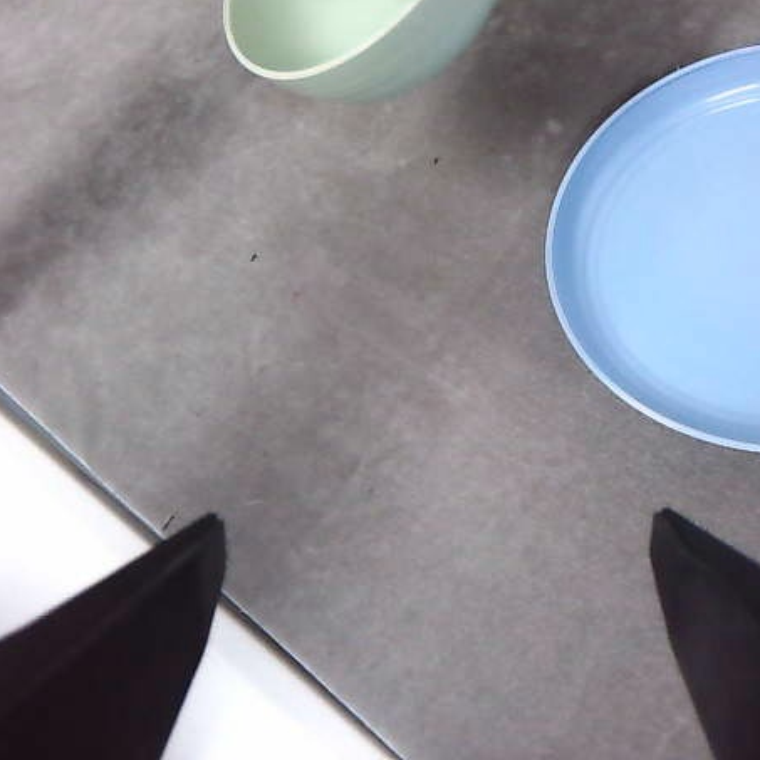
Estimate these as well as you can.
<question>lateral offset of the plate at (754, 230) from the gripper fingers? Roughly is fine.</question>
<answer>147 millimeters to the right</answer>
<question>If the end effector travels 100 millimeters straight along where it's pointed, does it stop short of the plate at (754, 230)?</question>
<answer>yes</answer>
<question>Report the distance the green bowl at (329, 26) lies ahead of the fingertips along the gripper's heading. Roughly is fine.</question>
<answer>320 millimeters</answer>
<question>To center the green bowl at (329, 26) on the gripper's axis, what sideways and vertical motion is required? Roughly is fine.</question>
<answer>56 millimeters to the left, then 89 millimeters up</answer>
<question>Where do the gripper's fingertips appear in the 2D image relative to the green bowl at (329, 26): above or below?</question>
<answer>below</answer>
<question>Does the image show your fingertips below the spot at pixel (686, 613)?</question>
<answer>no</answer>
